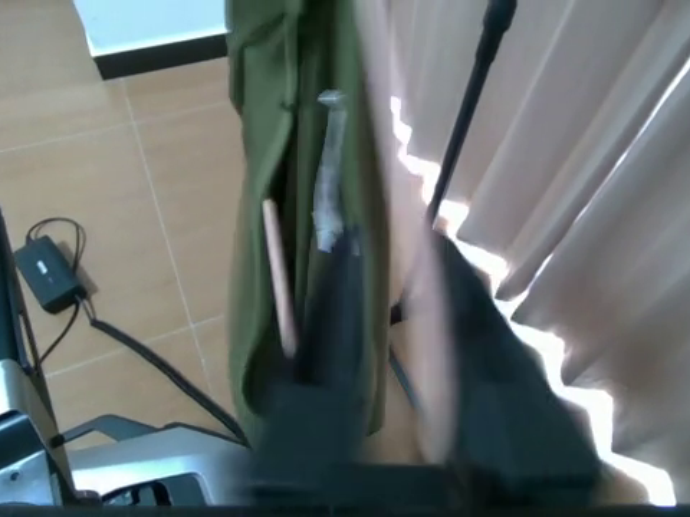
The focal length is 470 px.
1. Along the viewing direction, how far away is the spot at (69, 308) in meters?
I'd say 1.188 m.
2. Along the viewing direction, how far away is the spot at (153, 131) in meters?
I'd say 1.489 m.
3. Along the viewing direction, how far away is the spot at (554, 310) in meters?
I'd say 1.030 m.
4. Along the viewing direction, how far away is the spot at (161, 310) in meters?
I'd say 1.182 m.
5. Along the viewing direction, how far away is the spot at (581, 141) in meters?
I'd say 0.775 m.
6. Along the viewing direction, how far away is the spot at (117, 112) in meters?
I'd say 1.534 m.
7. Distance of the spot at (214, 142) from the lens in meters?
Roughly 1.464 m from the viewpoint.
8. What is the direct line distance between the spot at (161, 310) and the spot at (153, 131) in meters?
I get 0.633 m.
